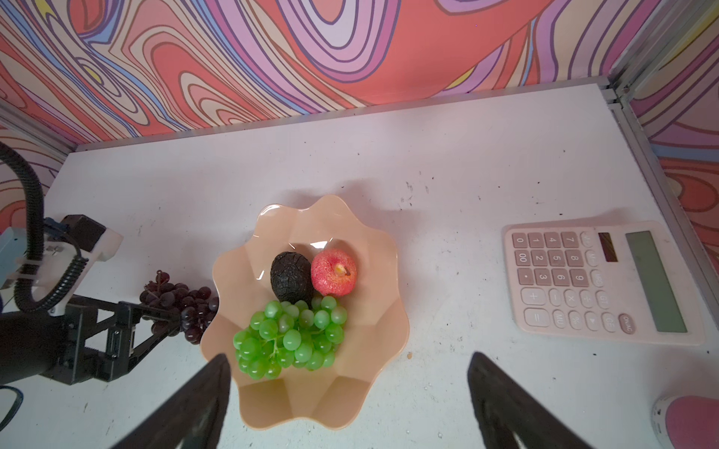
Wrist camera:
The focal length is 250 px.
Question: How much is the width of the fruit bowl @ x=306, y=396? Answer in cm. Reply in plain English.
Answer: Measured across, the fruit bowl @ x=306, y=396 comes to 24.4 cm.

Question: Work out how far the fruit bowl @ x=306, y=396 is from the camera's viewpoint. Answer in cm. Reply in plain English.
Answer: In this image, the depth of the fruit bowl @ x=306, y=396 is roughly 28.8 cm.

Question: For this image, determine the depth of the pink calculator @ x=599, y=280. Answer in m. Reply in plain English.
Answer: The estimated depth of the pink calculator @ x=599, y=280 from the camera is 0.294 m.

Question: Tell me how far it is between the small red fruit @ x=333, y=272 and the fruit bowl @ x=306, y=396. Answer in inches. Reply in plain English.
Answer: The distance from the small red fruit @ x=333, y=272 to the fruit bowl @ x=306, y=396 is 5.3 in.

